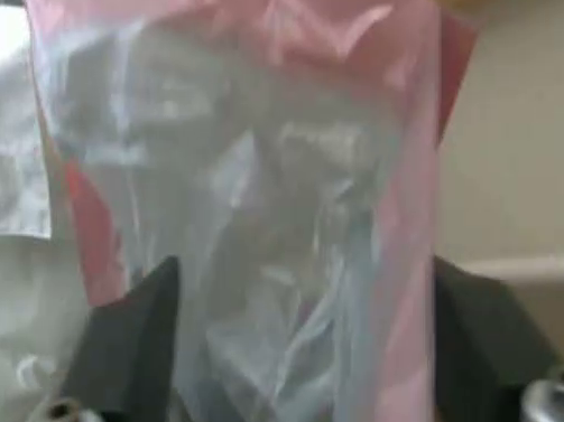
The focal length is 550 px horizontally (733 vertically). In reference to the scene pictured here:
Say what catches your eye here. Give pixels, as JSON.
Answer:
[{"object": "bag", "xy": [271, 203]}]

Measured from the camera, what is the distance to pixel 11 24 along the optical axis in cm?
33.2

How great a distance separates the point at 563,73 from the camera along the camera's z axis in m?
0.324

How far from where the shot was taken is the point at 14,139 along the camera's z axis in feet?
1.128

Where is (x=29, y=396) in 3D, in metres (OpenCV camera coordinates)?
(-0.209, 0.115, 0.435)

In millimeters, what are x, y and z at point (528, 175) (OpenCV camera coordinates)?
(161, -17, 368)

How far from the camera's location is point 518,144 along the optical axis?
1.187ft

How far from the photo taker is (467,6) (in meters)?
0.331

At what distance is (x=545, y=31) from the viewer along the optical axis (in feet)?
1.043

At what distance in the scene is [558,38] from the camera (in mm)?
316

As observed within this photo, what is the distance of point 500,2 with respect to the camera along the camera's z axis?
0.323 meters
